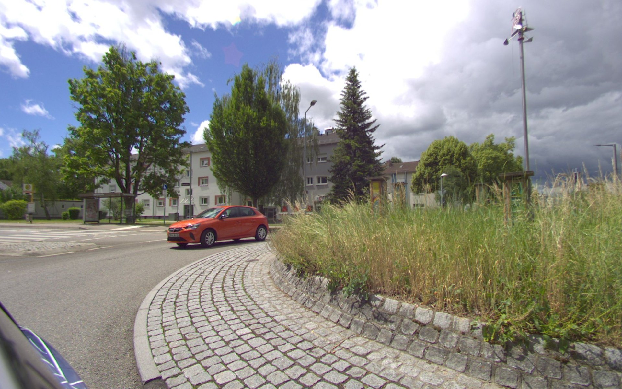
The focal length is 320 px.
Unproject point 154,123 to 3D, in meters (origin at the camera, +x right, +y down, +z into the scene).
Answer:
(-14.09, -6.30, 29.93)

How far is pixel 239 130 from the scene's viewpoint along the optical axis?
64.1 feet

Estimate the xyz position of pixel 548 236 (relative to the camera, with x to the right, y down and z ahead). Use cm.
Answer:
(231, 40, 309)

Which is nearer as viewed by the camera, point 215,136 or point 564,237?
point 564,237

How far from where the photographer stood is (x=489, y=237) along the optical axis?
3305mm

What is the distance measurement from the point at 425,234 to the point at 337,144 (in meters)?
36.2

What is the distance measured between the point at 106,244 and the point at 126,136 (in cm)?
1936

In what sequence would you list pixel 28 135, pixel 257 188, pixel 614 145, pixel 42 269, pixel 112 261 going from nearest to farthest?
pixel 42 269 → pixel 112 261 → pixel 257 188 → pixel 614 145 → pixel 28 135

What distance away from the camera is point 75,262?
29.5 ft

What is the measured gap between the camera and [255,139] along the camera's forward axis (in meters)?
19.6

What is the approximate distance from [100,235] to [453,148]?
159ft

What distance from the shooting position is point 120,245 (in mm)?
13570

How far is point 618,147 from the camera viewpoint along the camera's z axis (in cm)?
3703

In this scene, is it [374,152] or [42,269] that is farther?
[374,152]

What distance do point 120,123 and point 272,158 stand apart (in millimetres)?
18816

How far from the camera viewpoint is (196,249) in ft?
37.0

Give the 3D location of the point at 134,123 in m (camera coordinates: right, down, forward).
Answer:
(-14.78, -5.89, 27.87)

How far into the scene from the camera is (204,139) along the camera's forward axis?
20.2 meters

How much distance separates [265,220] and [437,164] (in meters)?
49.7

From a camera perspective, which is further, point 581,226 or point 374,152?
point 374,152

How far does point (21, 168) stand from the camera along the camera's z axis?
145 ft

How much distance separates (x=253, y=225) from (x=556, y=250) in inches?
419

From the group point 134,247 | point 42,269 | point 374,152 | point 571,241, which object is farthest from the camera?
point 374,152
